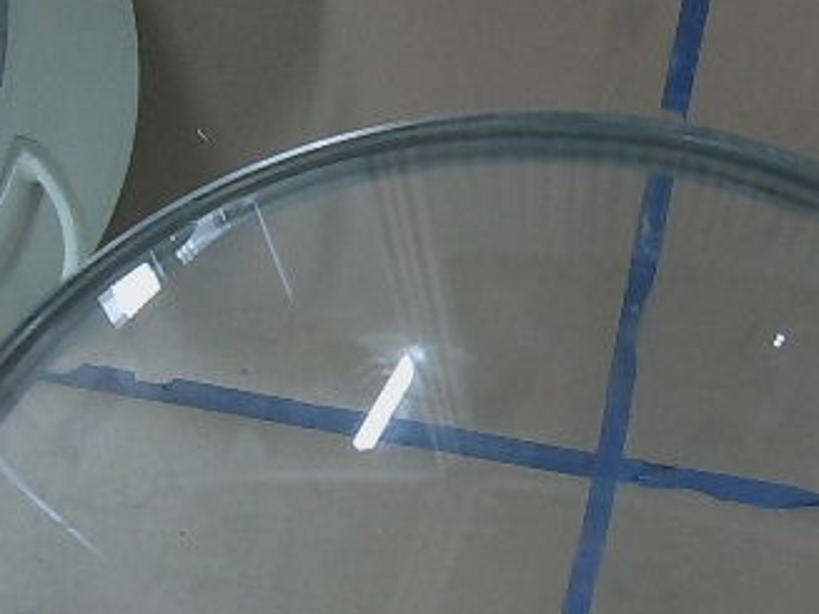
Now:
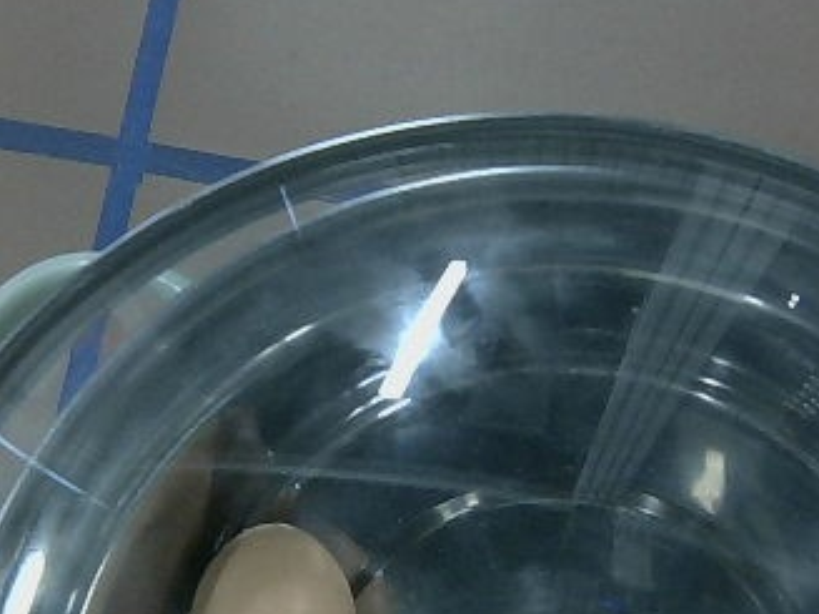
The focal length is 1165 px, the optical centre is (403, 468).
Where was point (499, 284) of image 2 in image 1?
out of view
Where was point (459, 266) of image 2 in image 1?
out of view
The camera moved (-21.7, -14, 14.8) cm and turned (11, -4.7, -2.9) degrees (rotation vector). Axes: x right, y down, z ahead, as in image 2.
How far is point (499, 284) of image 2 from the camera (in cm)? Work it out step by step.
In image 1: out of view, so can't triangulate
Depth ~ 23.3 cm
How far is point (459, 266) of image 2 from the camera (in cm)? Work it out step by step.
In image 1: out of view, so can't triangulate
Depth ~ 22.9 cm
